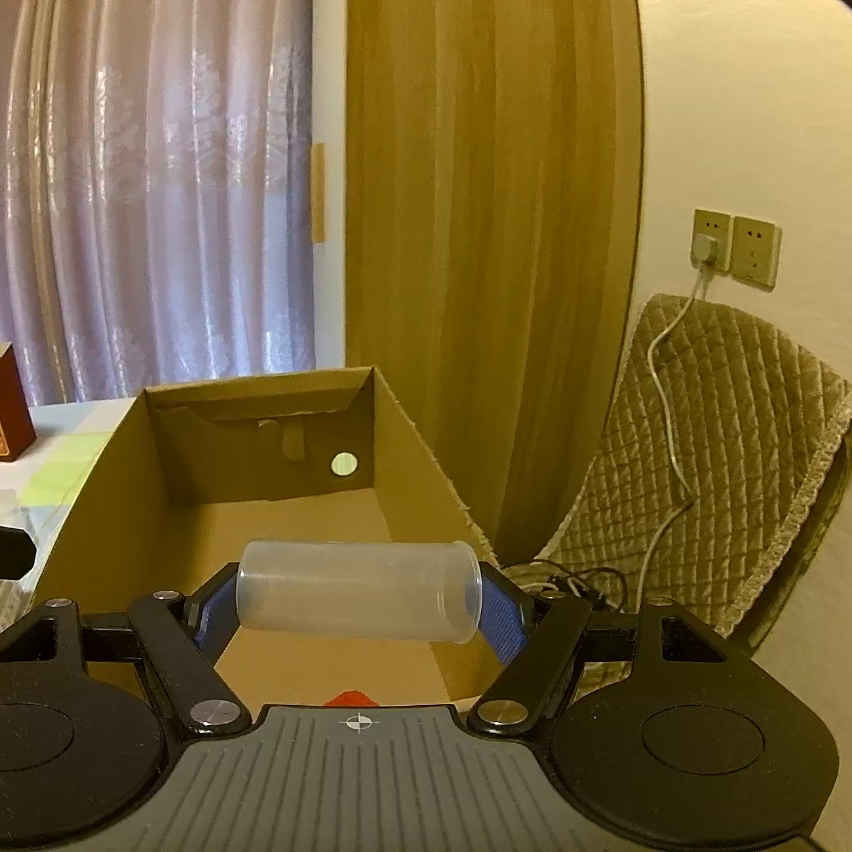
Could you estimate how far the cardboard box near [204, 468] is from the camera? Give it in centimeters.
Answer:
45.1 centimeters
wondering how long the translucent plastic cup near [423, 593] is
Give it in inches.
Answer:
2.5 inches
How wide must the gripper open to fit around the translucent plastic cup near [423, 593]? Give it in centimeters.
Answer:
2.6 centimeters
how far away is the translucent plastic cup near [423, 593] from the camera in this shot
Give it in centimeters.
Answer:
12.3 centimeters
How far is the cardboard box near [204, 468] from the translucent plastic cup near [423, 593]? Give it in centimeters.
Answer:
36.6 centimeters
